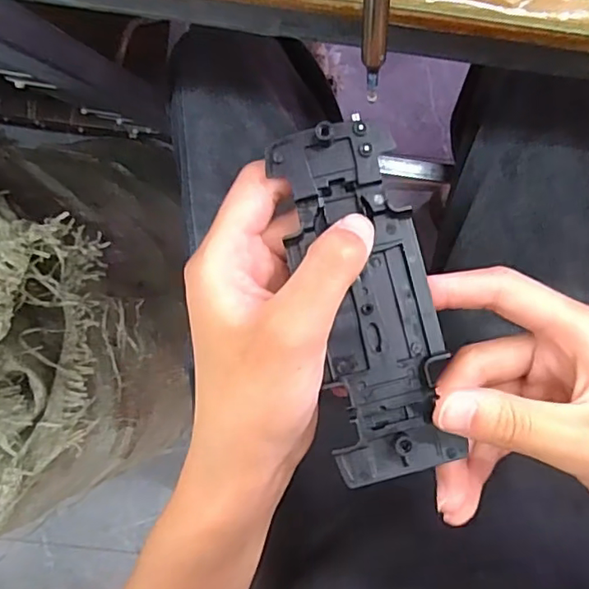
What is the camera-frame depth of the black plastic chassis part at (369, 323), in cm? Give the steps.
Edge pixels: (324, 120), (407, 474)
True size parallel to the image plane ≈ 13.2 cm
Apparent size = √((407 − 324)² + (474 − 120)²) = 364 px
Focal length ≈ 560 px
Distance from the camera = focal length × true size / apparent size = 560 × 13.2 / 364 = 20.3 cm
